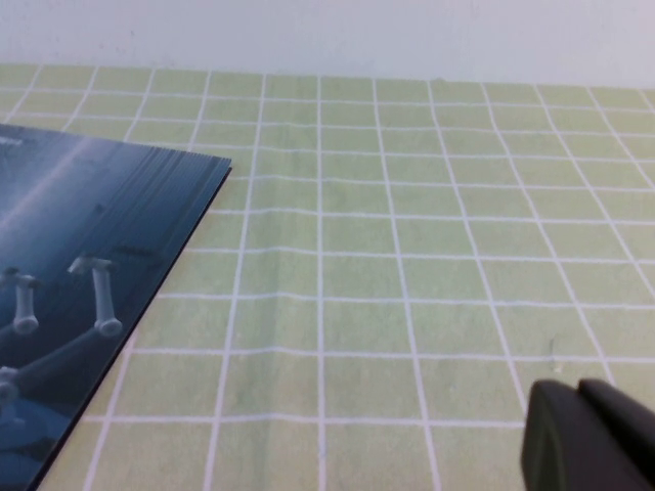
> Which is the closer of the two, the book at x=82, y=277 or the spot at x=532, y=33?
book at x=82, y=277
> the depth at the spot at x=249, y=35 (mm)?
538
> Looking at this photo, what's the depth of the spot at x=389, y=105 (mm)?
530
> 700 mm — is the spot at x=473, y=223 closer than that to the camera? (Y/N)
Y
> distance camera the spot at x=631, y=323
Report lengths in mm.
345
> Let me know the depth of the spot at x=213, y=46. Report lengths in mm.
544
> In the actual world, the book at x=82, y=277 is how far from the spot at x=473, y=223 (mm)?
241
